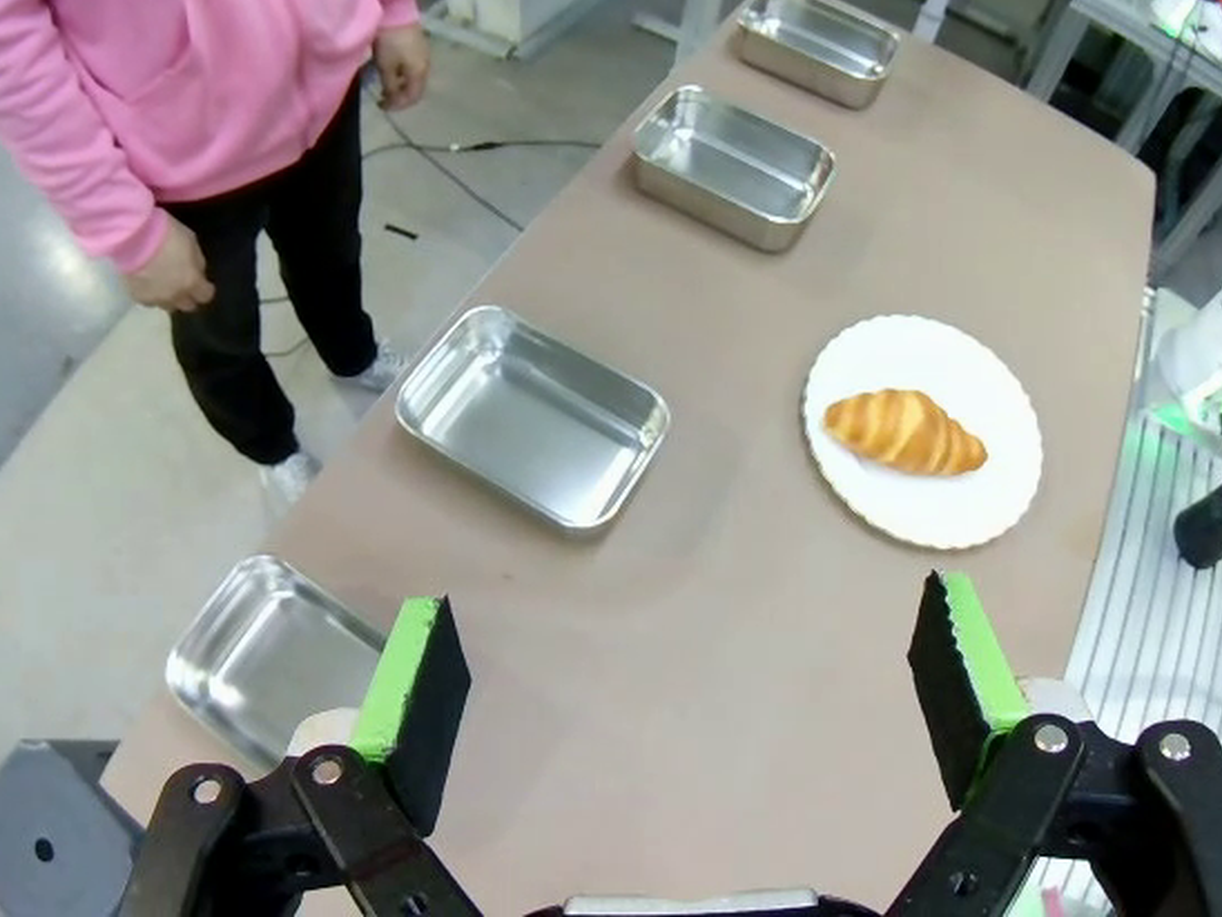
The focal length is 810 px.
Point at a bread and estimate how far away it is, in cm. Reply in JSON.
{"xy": [897, 427], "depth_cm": 62.5}
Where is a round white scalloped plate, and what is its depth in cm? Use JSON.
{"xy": [930, 358], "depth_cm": 69.9}
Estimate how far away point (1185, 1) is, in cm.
124.8
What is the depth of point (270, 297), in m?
1.724
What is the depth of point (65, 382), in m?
1.586
